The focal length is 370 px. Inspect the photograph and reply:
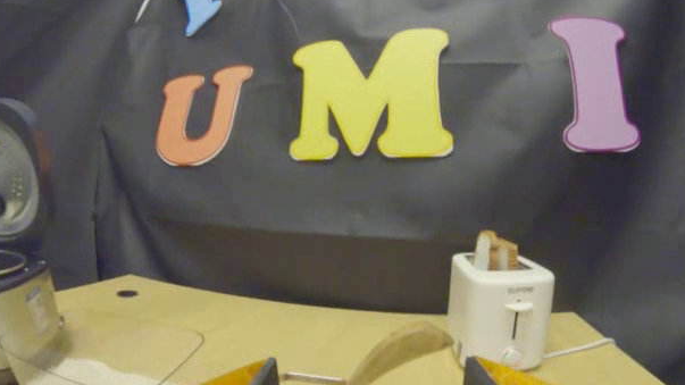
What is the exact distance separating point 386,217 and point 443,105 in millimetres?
266

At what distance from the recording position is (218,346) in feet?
1.739

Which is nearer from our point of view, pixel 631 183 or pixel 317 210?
pixel 631 183

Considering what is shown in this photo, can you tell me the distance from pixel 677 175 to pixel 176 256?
1.183 metres

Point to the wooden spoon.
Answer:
(369, 376)

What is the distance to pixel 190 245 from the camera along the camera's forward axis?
2.990 feet

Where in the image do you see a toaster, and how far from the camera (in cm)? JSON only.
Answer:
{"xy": [500, 311], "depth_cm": 42.7}

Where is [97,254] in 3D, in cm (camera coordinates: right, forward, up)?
(-87.2, 109.8, -22.2)

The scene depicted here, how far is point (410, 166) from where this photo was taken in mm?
694

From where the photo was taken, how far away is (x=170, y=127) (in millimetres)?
991

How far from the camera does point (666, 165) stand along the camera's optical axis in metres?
0.497

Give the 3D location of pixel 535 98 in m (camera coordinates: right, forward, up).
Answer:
(0.344, 0.598, 0.203)

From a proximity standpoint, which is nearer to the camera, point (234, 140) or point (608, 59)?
point (608, 59)

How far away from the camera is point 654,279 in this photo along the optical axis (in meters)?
0.504

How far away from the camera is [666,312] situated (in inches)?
19.02

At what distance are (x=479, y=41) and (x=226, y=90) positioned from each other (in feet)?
2.044

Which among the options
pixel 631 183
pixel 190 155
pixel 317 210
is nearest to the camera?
pixel 631 183

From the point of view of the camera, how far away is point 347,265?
74.2 cm

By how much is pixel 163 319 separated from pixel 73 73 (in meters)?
1.032
